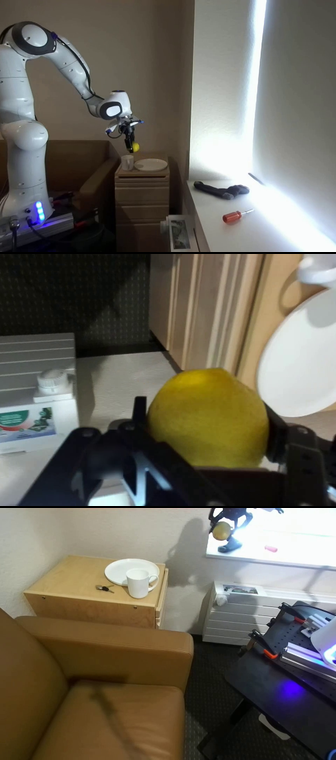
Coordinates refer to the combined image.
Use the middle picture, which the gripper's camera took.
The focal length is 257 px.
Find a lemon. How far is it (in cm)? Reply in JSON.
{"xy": [206, 422], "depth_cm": 12.4}
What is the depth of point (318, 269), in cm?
34.0
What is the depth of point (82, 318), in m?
1.087
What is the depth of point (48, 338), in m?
0.885
